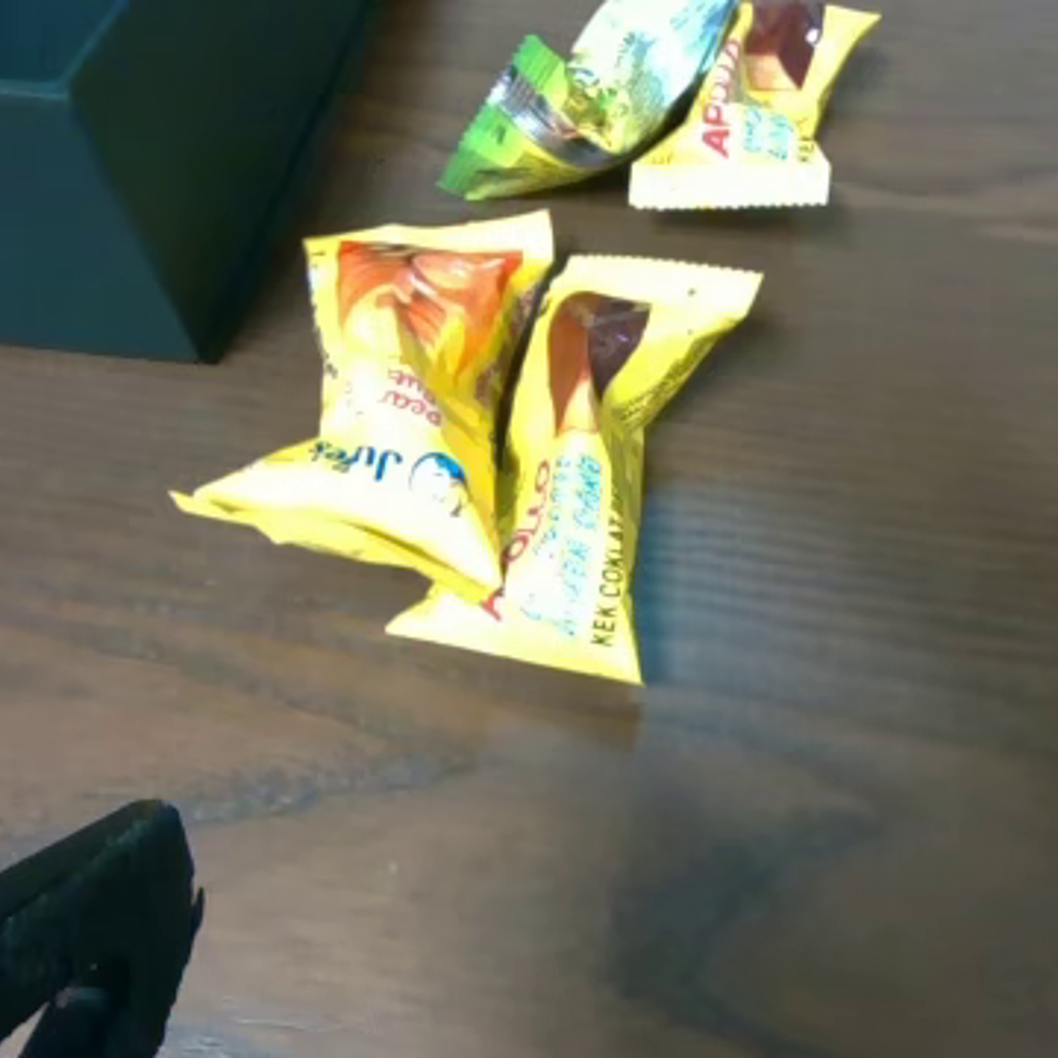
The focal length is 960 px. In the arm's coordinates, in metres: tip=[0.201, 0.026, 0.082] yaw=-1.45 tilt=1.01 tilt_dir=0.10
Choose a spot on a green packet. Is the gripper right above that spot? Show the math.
Green packet: at (577, 107)
Spot straight below the gripper: (624, 999)
Offset right in the picture ~ -0.016 m
Offset up in the picture ~ 0.214 m
Picture right, in the arm's axes = (cos(yaw), sin(yaw)) = (cos(-1.45), sin(-1.45)) = (0.121, -0.993)
Picture up, in the arm's axes = (-sin(yaw), cos(yaw)) = (0.993, 0.121)
Move = offset right * picture right + offset up * picture up = -0.016 * (0.121, -0.993) + 0.214 * (0.993, 0.121) = (0.211, 0.042) m
Target = tip + move = (0.201, 0.026) + (0.211, 0.042) = (0.412, 0.068) m
Distance to move = sqrt(0.211**2 + 0.042**2) = 0.215 m
Lined up (within 0.02 m)? 0.215 >= 0.02, so no
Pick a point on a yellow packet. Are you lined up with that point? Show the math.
Yellow packet: at (636, 318)
Spot straight below the gripper: (624, 999)
Offset right in the picture ~ 0.001 m
Offset up in the picture ~ 0.138 m
Picture right, in the arm's axes = (cos(yaw), sin(yaw)) = (cos(-1.45), sin(-1.45)) = (0.121, -0.993)
Picture up, in the arm's axes = (-sin(yaw), cos(yaw)) = (0.993, 0.121)
Move = offset right * picture right + offset up * picture up = 0.001 * (0.121, -0.993) + 0.138 * (0.993, 0.121) = (0.137, 0.016) m
Target = tip + move = (0.201, 0.026) + (0.137, 0.016) = (0.338, 0.042) m
Distance to move = sqrt(0.137**2 + 0.016**2) = 0.138 m
Lined up (within 0.02 m)? 0.138 >= 0.02, so no
